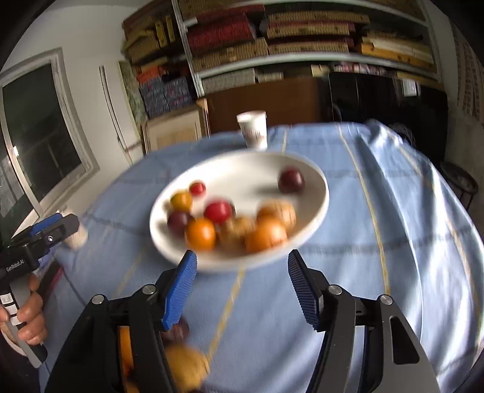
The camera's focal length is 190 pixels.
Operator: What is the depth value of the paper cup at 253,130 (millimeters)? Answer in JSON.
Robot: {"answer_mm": 417}
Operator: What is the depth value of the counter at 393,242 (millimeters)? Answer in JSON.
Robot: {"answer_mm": 163}
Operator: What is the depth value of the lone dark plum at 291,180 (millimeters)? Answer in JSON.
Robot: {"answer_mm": 250}
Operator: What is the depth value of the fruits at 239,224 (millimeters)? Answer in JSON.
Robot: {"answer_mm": 196}
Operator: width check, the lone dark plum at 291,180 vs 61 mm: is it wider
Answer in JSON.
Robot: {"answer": false}
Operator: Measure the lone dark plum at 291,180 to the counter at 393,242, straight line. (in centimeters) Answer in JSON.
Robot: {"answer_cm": 16}
